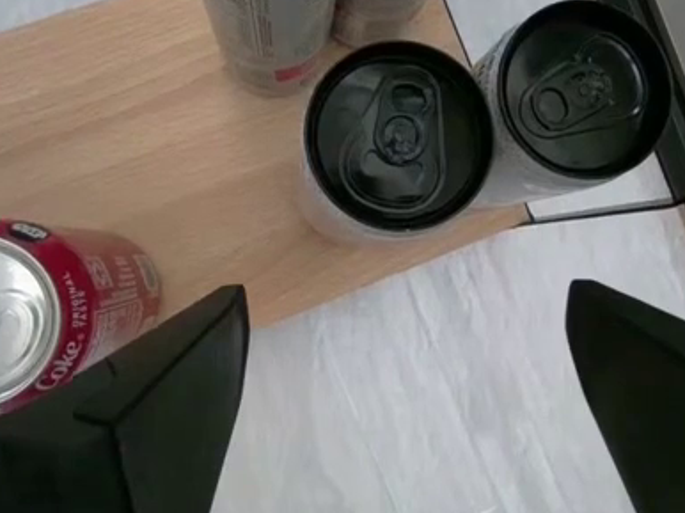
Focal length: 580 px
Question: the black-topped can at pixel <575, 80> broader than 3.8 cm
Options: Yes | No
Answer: Yes

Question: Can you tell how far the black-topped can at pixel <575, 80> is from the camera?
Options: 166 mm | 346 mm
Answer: 166 mm

